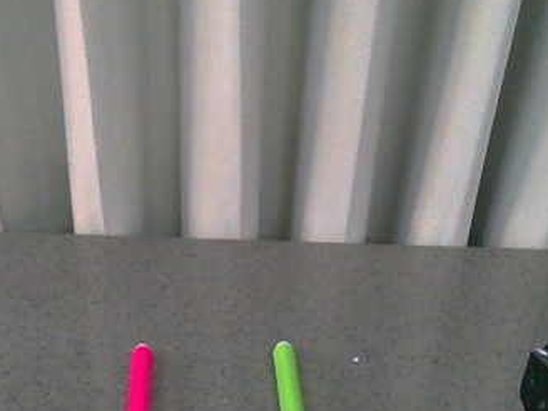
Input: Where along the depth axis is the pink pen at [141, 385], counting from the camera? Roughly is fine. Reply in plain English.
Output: It's 18 in away.
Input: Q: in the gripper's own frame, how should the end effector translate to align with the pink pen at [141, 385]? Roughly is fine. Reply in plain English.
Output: 2 in to the left and 10 in down in the gripper frame.
